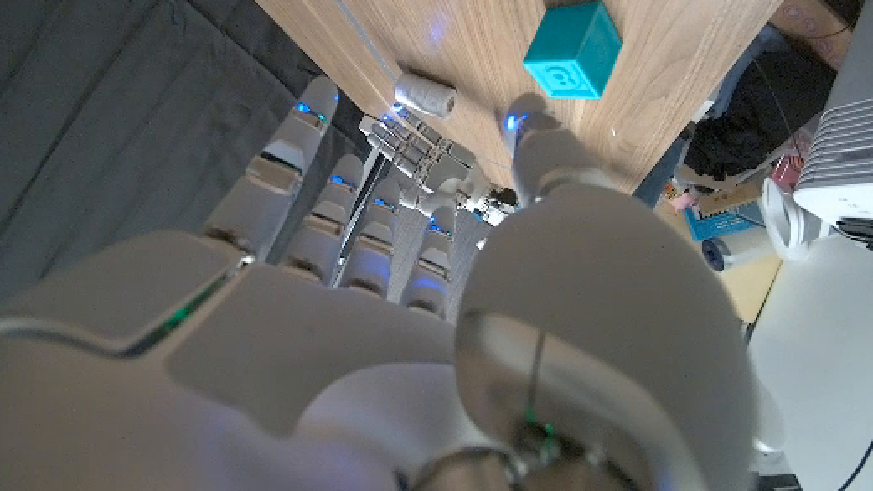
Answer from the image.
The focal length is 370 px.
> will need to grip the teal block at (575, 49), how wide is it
0.073 m.
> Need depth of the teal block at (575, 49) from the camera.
0.308 m.
